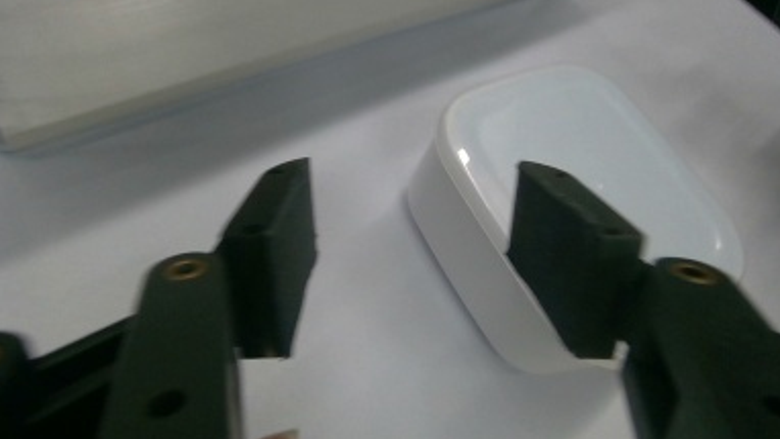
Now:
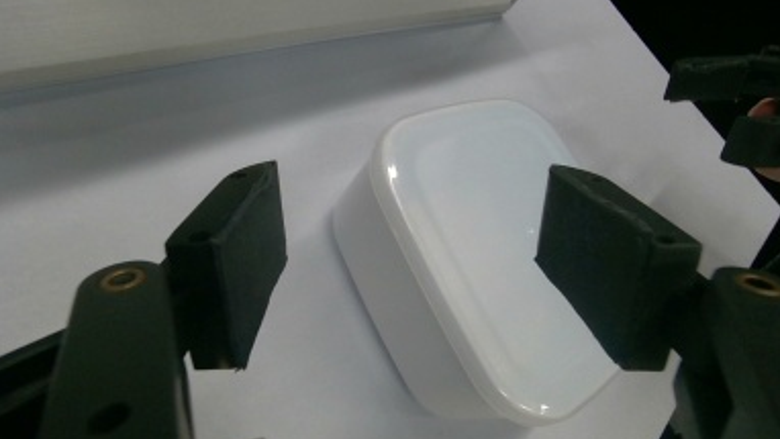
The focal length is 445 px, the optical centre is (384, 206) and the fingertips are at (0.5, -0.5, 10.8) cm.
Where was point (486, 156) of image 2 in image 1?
[548, 119]
